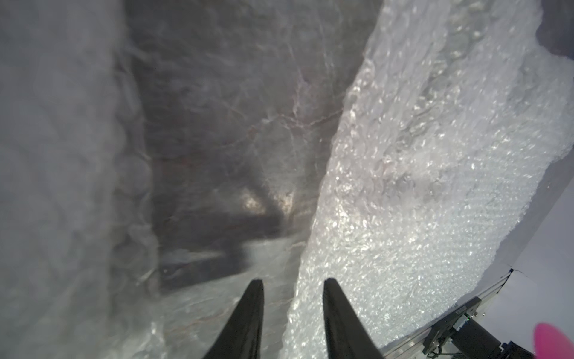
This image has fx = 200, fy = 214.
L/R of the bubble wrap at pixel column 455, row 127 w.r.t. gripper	Right.
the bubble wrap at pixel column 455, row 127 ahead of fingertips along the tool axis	7.1 centimeters.
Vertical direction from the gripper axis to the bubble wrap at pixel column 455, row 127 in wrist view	Up.
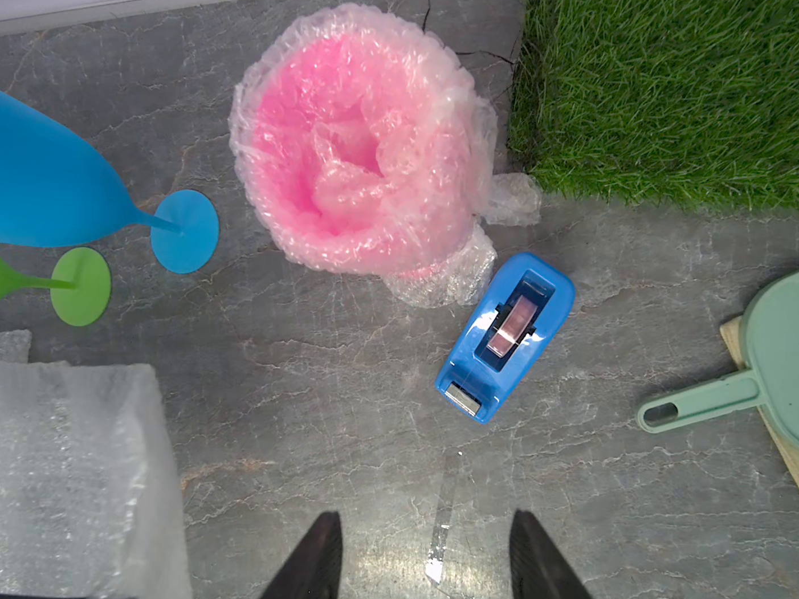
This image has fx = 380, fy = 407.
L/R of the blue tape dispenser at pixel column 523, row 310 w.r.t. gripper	Right.
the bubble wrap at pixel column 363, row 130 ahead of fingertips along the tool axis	13.5 centimeters.
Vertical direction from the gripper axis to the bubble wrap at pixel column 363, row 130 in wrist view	Up.
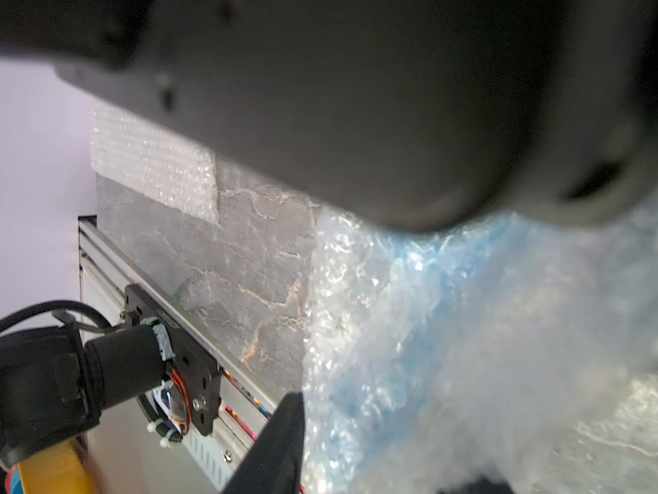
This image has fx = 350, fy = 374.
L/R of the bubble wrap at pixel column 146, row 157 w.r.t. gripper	Left.
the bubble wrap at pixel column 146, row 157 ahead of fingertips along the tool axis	28.7 centimeters.
